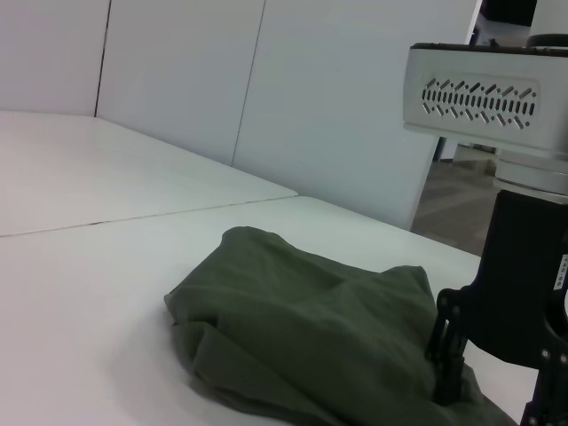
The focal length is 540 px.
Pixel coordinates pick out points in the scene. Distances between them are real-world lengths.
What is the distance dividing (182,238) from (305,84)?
501 millimetres

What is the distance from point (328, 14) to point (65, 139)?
525mm

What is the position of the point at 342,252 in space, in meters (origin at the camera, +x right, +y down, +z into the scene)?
(0.084, 0.047, 0.711)

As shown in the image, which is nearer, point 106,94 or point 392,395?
point 392,395

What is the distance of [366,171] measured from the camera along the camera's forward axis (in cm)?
97.7

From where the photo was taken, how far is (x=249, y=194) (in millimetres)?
904

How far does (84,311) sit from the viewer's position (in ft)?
1.372

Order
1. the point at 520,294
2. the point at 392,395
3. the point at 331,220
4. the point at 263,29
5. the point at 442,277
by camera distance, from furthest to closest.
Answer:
the point at 263,29 > the point at 331,220 > the point at 442,277 > the point at 392,395 > the point at 520,294

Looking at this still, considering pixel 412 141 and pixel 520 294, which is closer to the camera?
pixel 520 294

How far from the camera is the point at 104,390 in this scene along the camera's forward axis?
332 millimetres

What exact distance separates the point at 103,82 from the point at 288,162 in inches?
20.28

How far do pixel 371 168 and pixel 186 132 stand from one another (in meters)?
0.424

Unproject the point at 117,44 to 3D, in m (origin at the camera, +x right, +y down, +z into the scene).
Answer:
(-0.360, -0.386, 1.222)

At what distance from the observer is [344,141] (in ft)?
3.251

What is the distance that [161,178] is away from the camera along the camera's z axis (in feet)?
2.861

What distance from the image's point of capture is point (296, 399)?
0.345m

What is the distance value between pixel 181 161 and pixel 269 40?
0.287 meters

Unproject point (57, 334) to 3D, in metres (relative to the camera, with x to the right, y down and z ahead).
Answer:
(-0.153, 0.082, 0.378)

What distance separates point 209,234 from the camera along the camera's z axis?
66.1cm

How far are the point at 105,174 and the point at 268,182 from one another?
0.321m

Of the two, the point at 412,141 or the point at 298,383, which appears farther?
the point at 412,141

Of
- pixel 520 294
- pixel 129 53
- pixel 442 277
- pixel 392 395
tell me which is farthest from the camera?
pixel 129 53

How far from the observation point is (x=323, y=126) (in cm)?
100.7
